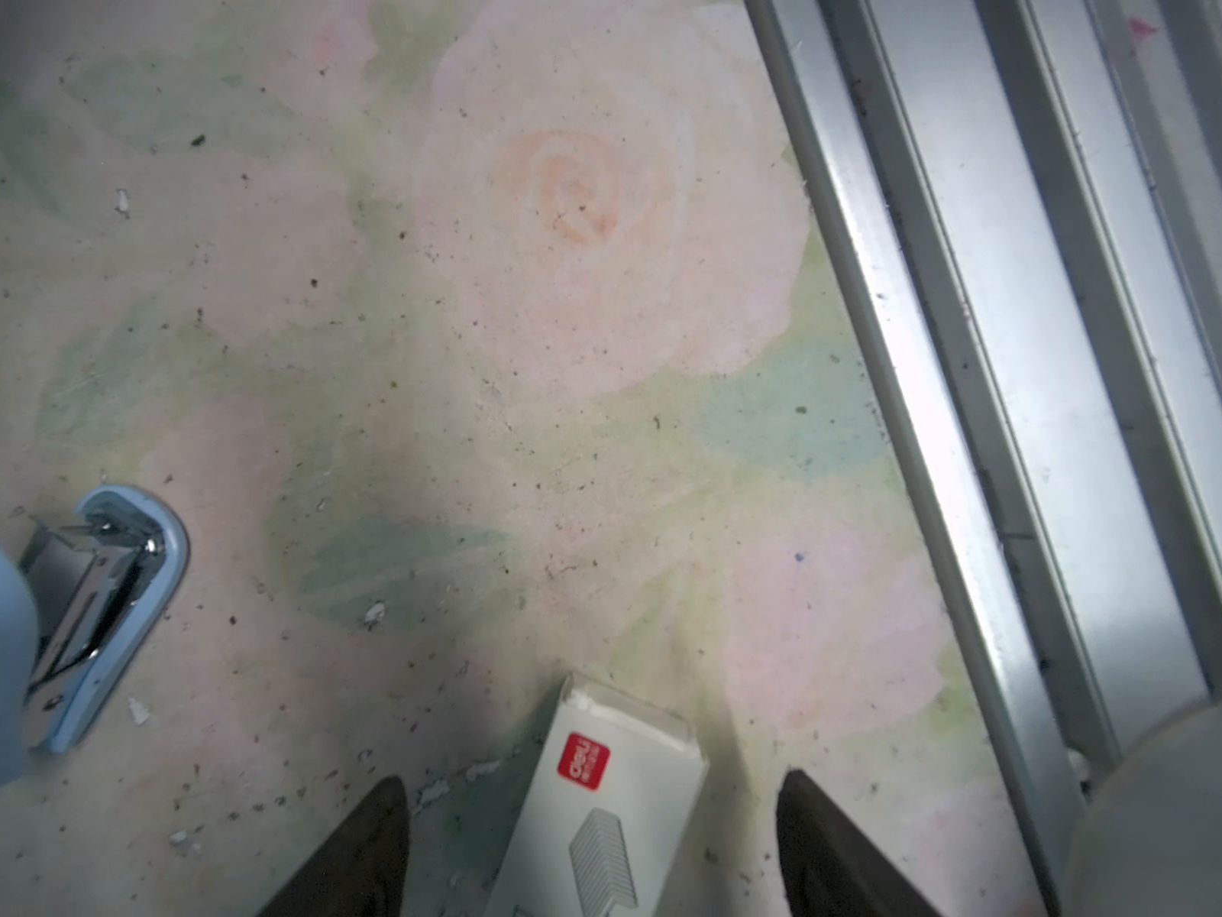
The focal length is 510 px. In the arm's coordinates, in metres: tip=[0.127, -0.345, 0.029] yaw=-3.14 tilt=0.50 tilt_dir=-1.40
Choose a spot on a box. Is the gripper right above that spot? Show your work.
Box: at (621, 766)
Where the gripper would land: (585, 786)
Gap right in the picture ~ 0.007 m
Gap up in the picture ~ 0.004 m
Picture right, in the arm's axes = (cos(yaw), sin(yaw)) = (cos(-3.14), sin(-3.14)) = (-1.000, -0.002)
Picture up, in the arm's axes = (-sin(yaw), cos(yaw)) = (0.002, -1.000)
Move = gap right * picture right + gap up * picture up = 0.007 * (-1.000, -0.002) + 0.004 * (0.002, -1.000) = (-0.007, -0.004) m
New position = tip + move = (0.127, -0.345) + (-0.007, -0.004) = (0.120, -0.349) m
Distance to move = sqrt((-0.007)**2 + (-0.004)**2) = 0.008 m
Lined up (within 0.02 m)? 0.008 < 0.02, so yes
